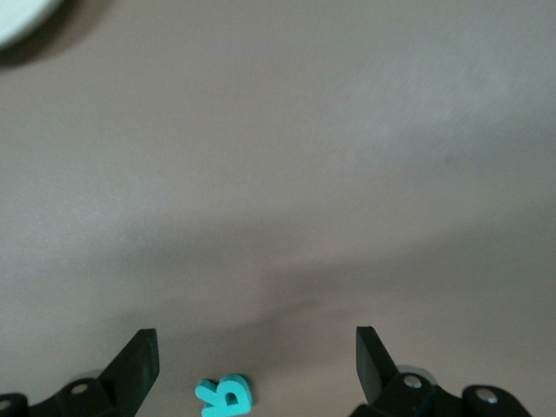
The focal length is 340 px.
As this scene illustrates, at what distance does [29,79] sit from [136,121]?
0.078 m

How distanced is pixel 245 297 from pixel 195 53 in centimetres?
16.3

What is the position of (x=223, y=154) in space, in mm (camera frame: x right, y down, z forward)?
(-37, -36, 219)

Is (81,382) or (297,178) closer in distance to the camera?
(81,382)

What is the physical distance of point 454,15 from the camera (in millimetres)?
202

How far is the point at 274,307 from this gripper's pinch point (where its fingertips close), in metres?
0.064

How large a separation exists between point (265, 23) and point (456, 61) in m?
0.120

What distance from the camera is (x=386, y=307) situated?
22.2 cm

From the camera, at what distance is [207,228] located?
225 millimetres

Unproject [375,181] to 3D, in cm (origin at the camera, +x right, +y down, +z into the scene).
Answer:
(6.1, -1.8, 21.4)

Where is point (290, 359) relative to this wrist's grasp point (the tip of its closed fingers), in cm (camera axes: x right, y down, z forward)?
(1.8, 4.3, 6.6)

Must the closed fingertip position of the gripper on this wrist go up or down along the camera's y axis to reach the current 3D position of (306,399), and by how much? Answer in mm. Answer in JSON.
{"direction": "down", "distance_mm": 72}

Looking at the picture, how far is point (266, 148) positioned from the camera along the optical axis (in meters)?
0.217

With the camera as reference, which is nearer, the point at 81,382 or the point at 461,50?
the point at 81,382

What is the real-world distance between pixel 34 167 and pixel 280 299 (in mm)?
191

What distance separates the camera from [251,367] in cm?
23.3

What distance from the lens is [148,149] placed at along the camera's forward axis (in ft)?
0.730

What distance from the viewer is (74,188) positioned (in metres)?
0.228

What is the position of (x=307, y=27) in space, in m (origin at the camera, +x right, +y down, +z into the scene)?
(0.017, -0.114, 0.208)

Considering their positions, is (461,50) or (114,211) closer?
(461,50)

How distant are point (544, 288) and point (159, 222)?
0.836ft

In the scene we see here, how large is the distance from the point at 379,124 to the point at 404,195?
47 millimetres

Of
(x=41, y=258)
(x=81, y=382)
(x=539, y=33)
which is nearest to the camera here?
(x=81, y=382)

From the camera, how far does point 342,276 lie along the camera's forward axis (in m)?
0.222

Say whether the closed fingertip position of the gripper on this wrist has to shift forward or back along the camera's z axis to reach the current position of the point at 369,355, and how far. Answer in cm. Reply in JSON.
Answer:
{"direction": "back", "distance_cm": 4.0}

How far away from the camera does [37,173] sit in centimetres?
22.9

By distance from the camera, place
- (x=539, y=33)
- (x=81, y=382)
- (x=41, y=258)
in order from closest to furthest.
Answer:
1. (x=81, y=382)
2. (x=539, y=33)
3. (x=41, y=258)
